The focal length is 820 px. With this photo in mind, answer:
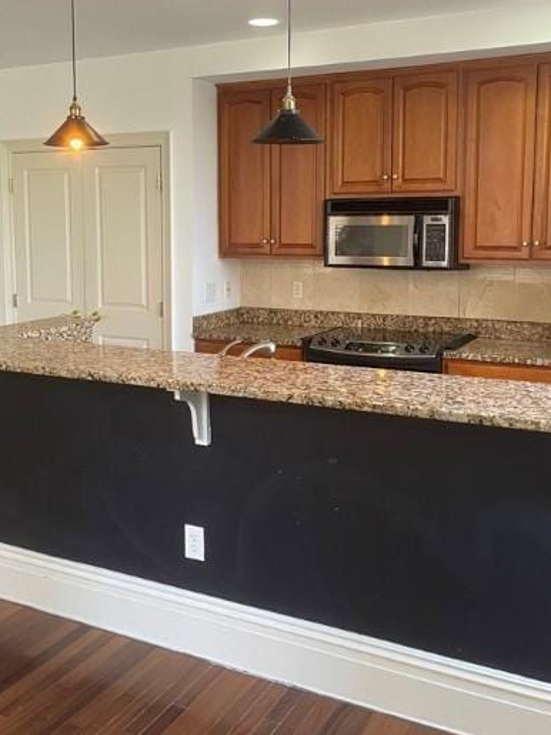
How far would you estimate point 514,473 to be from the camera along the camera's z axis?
7.61 feet

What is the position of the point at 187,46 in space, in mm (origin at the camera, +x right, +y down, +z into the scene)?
(-480, -1765, 4342)

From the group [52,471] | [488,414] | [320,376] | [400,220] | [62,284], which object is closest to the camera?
[488,414]

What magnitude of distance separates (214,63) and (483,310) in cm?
199

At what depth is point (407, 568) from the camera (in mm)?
2495

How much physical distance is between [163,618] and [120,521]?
1.20 ft

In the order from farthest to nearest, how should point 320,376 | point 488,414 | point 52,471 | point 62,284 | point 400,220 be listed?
point 62,284 → point 400,220 → point 52,471 → point 320,376 → point 488,414

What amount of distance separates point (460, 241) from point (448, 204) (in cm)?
21

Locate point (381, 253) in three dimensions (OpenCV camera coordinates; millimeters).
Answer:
(562, -608, 4330)

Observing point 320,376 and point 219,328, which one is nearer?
point 320,376

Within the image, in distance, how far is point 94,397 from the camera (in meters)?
2.93

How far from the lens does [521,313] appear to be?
444 centimetres

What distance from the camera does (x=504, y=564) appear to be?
7.77 ft

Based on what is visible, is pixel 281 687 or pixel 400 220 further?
pixel 400 220

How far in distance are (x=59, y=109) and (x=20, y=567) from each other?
9.53 feet

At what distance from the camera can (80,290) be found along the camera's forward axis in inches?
200

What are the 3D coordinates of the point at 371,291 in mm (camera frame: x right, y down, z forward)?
(561, -446, 4794)

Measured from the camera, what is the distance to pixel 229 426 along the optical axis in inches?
106

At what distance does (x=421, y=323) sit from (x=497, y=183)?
0.93m

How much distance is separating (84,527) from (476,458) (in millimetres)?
1481

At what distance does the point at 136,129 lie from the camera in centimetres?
463

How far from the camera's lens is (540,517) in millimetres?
2299
